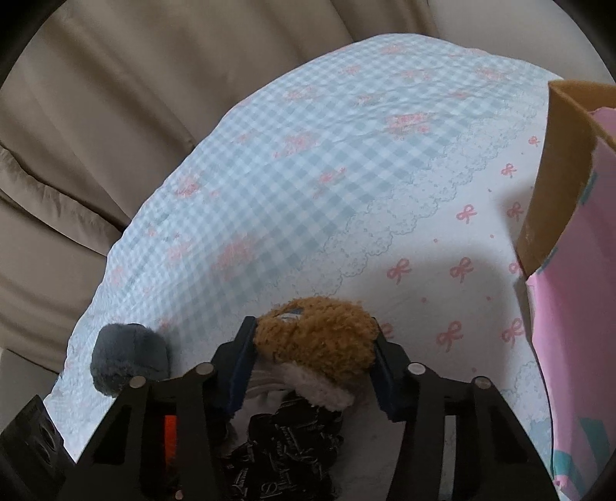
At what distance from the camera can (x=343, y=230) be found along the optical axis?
16.6 cm

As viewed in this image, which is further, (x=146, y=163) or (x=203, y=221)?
(x=146, y=163)

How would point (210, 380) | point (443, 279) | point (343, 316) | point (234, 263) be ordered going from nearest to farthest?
point (210, 380) → point (343, 316) → point (443, 279) → point (234, 263)

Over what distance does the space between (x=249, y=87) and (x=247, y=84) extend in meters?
0.011

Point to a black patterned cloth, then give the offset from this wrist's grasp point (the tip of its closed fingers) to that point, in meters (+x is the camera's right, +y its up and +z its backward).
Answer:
(285, 451), offset (-0.012, -0.052, 0.044)

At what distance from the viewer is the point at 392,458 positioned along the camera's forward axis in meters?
0.085

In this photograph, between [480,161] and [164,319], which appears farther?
[164,319]

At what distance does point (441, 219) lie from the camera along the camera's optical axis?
0.436ft

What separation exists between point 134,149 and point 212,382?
546 mm

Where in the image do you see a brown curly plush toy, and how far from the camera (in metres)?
(319, 339), 0.090 metres

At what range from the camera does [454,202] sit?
0.133 m

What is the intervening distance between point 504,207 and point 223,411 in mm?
185

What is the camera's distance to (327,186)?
0.191m

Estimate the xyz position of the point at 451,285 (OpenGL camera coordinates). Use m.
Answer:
(0.080, -0.012, -0.114)

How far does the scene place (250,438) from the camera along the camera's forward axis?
0.309 feet

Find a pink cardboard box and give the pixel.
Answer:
(569, 239)

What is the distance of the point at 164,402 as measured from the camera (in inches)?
2.34

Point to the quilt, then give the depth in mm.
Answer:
(308, 173), 209 mm

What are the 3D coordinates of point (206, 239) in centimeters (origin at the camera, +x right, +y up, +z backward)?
(-11.3, 2.6, -24.6)

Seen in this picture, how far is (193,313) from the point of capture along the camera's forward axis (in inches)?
8.14

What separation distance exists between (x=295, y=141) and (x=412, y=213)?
0.163 metres
